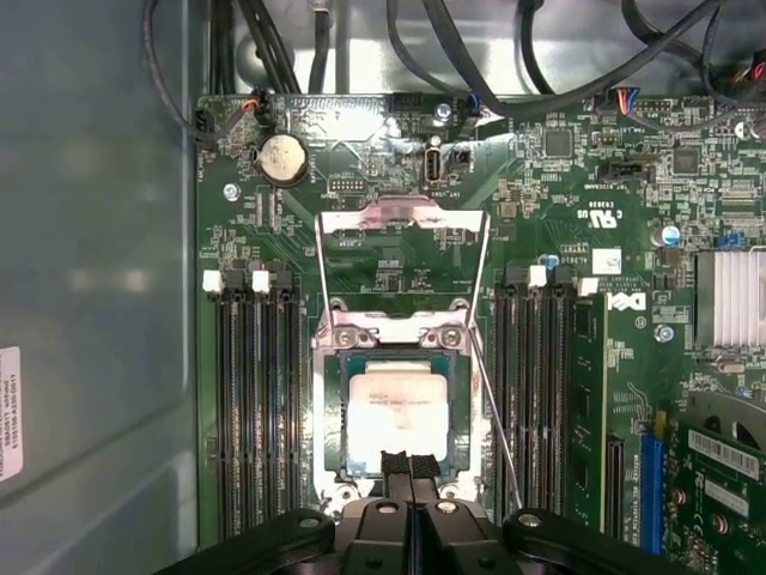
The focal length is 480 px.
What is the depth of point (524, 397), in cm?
21.4
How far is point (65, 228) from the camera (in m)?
0.129
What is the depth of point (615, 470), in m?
0.207
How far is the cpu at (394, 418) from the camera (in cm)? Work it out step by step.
Real size ≈ 4.5 cm
Edge pixels: (346, 418), (448, 418)
Size in pixels = 448 - 346 = 102 px
Depth = focal length · real size / size in pixels = 480 · 4.5 / 102 = 21.2 cm
